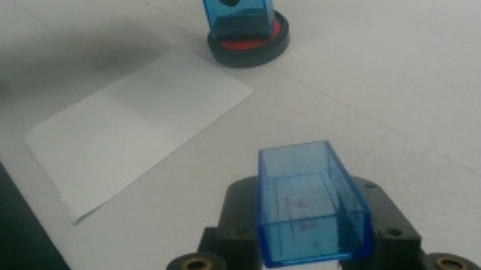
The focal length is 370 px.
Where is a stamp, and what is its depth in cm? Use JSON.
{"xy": [238, 7], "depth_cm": 27.6}
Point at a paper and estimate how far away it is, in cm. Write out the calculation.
Location: (136, 112)
Edge pixels: (49, 177), (218, 69)
Span in pixels = √((218 − 49)² + (177 − 69)²) = 201 px
True span ≈ 15.0 cm
Distance from the camera = focal length × true span / span in pixels = 370 × 15.0 / 201 = 27.6 cm
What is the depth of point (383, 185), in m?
0.21
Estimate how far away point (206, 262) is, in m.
0.07
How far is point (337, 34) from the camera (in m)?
0.31
